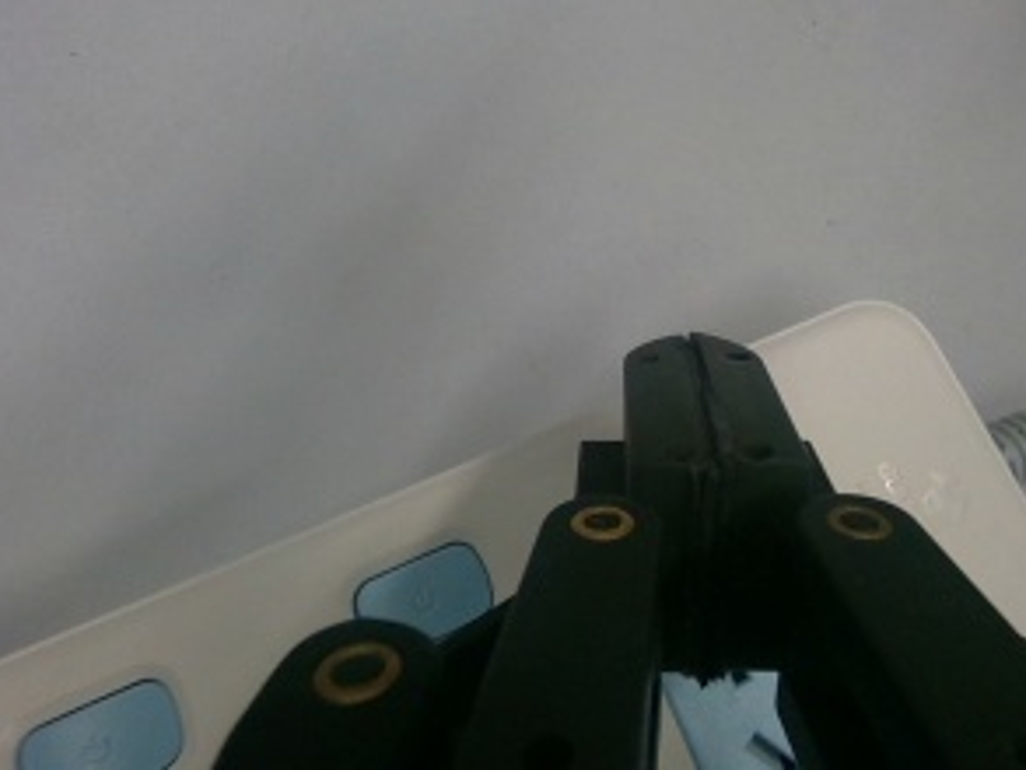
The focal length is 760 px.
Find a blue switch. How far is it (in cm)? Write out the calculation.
Location: (117, 733)
Edge pixels: (50, 724), (180, 724)
Size in pixels = 180 − 50 = 130 px
Real size ≈ 1.6 cm
Depth = focal length × real size / size in pixels = 760 × 1.6 / 130 = 9.4 cm
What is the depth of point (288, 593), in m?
0.105
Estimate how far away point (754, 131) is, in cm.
17.3
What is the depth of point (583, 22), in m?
0.175
